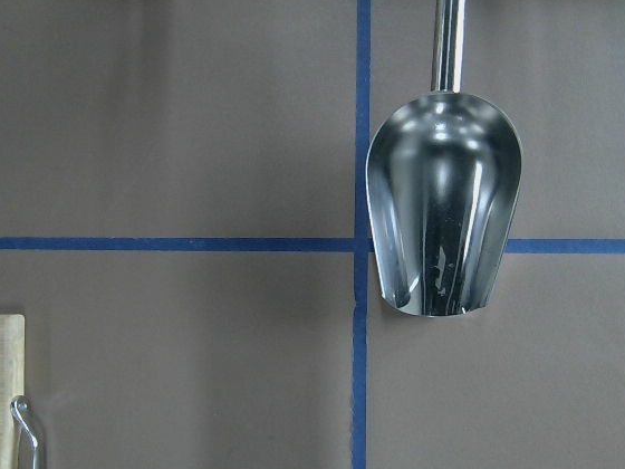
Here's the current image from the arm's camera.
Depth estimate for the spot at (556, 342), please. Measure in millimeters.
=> 354 millimetres
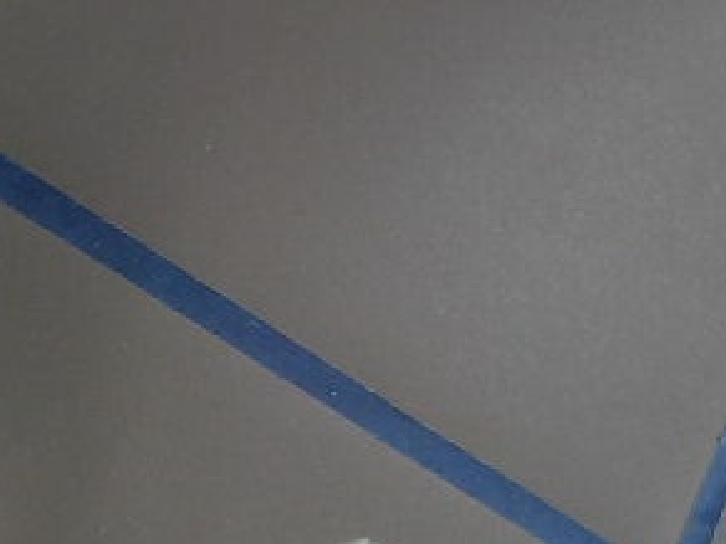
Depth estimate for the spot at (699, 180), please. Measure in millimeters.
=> 354 millimetres
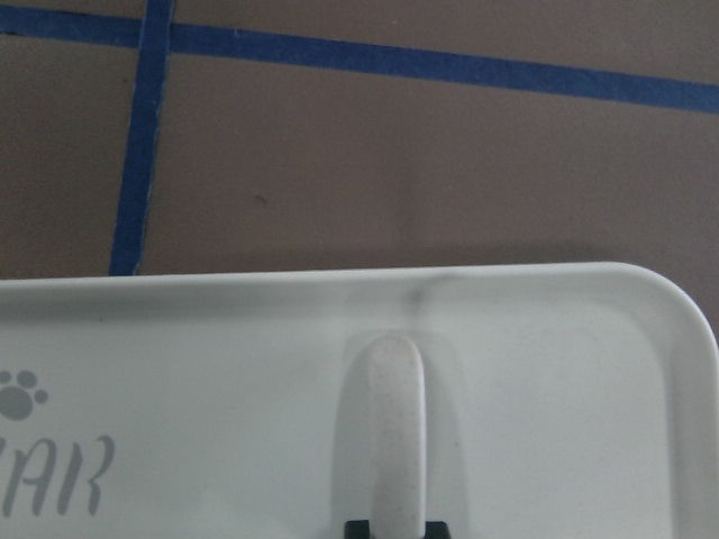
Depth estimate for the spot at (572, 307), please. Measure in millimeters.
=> 167 millimetres
